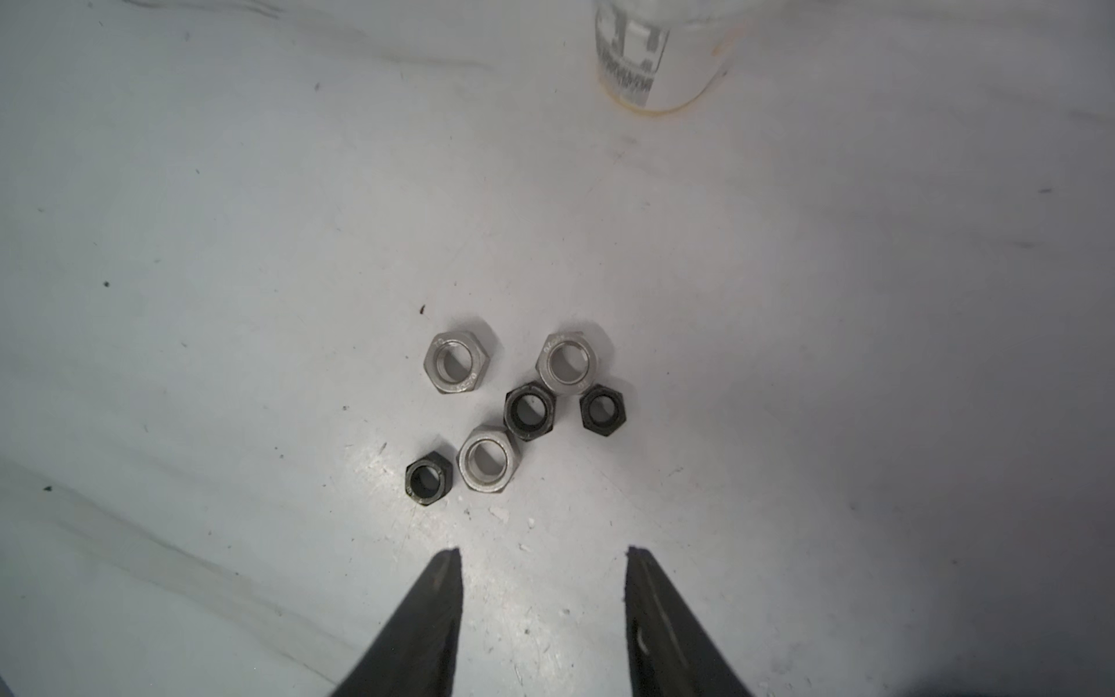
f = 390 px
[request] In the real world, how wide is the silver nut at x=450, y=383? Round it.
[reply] 3 cm.
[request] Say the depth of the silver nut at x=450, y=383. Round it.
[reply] 16 cm.
